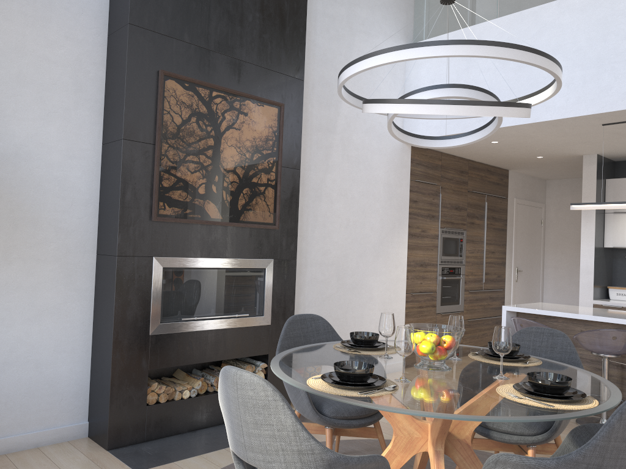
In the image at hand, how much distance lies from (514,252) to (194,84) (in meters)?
5.49

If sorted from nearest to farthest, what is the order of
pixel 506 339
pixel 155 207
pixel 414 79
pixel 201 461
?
pixel 506 339 → pixel 201 461 → pixel 155 207 → pixel 414 79

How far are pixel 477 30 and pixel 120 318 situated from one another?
13.8 ft

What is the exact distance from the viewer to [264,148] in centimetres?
414

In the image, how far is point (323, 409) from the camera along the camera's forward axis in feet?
9.34

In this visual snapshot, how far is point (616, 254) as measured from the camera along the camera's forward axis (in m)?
6.47

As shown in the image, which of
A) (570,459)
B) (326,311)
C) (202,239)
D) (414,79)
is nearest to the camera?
(570,459)

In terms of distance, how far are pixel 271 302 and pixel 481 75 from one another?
301 centimetres

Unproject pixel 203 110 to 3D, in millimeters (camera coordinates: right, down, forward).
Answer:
(-764, -866, 3772)

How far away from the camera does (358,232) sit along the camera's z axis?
539 cm

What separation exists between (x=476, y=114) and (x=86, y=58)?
8.65ft

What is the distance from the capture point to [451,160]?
6522mm

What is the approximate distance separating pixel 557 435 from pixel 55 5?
12.5 ft

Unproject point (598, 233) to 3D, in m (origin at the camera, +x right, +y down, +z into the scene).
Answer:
(3.24, -0.01, 6.16)

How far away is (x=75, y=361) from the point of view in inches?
139

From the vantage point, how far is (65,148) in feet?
11.4

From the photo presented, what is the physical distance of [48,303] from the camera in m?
3.41

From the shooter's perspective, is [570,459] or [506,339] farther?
[506,339]

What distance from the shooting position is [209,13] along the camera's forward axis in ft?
12.5

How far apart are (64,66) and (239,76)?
118cm

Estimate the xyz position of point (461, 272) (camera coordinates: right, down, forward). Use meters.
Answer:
(1.84, 0.47, 6.70)

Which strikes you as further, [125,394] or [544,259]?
[544,259]

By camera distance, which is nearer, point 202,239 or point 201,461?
point 201,461
